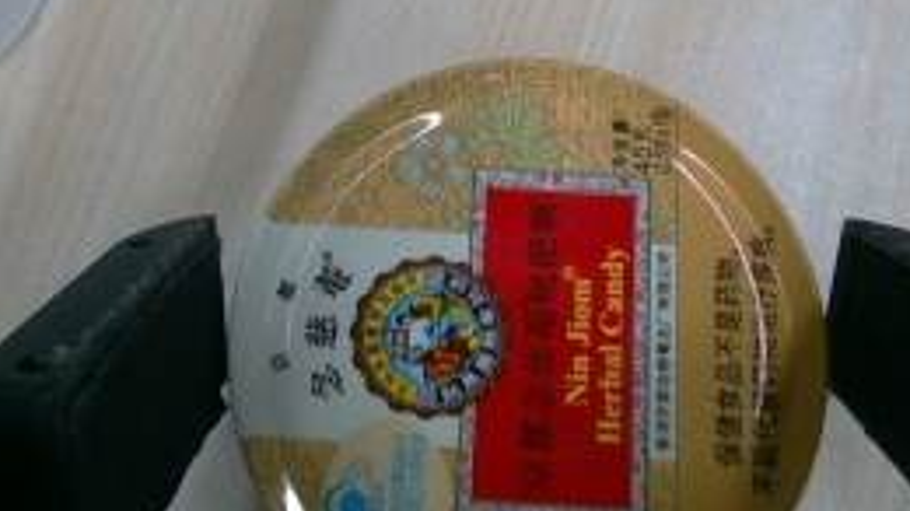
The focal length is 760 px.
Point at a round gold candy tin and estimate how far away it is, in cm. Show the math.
Pixel: (526, 323)
Edge pixels: (232, 342), (820, 342)
Size in pixels = 820 − 232 = 588 px
Real size ≈ 6.9 cm
Distance = focal length × real size / size in pixels = 760 × 6.9 / 588 = 8.9 cm
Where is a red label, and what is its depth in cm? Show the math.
Pixel: (554, 442)
Edge pixels: (551, 507), (566, 195)
Size in pixels = √((566 − 551)² + (507 − 195)²) = 312 px
Real size ≈ 3.6 cm
Distance = focal length × real size / size in pixels = 760 × 3.6 / 312 = 8.8 cm
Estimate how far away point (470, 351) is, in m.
0.088
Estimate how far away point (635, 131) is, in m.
0.093
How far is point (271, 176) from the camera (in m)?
0.116
